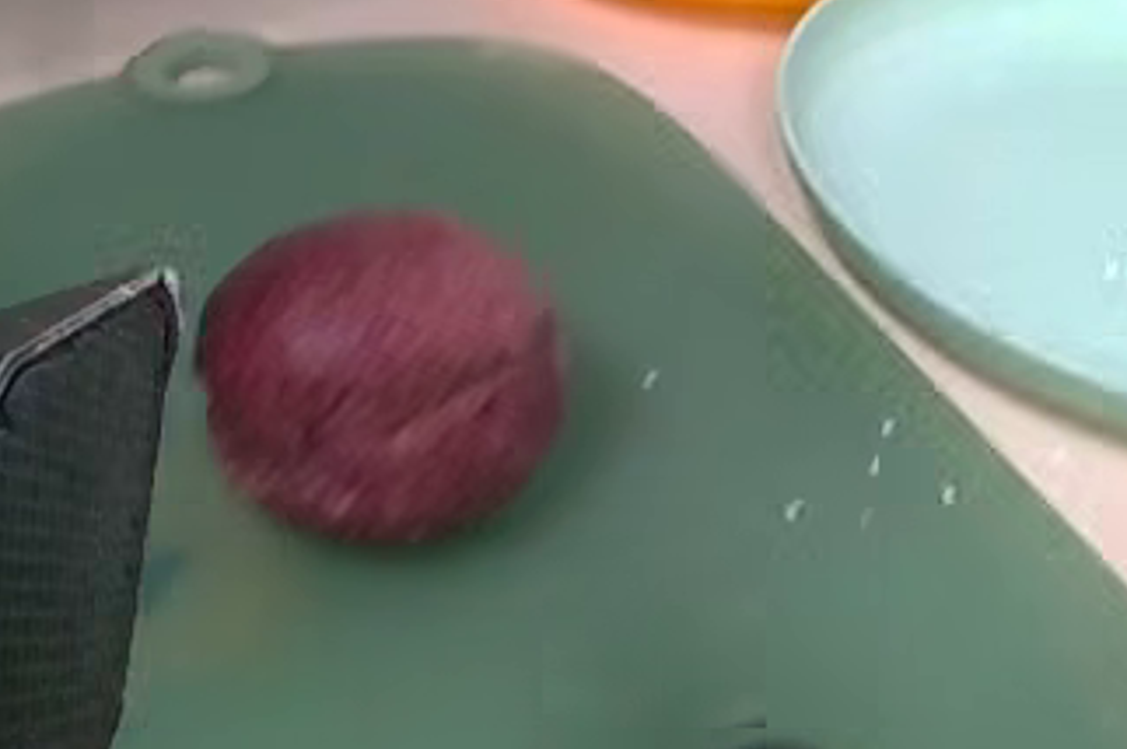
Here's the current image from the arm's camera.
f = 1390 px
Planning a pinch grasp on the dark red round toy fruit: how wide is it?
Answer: ~5.9 centimeters
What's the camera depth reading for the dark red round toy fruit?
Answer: ~21.2 centimeters
